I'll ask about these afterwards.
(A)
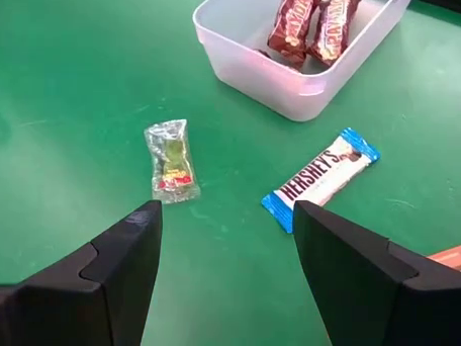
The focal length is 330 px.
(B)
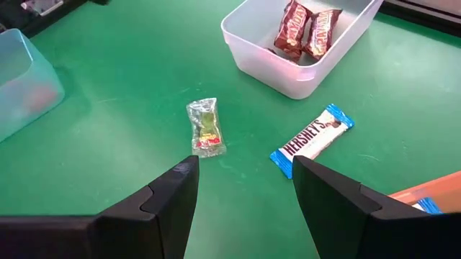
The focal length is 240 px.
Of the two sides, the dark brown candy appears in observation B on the right.
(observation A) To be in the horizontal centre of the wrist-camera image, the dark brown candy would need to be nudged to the left.
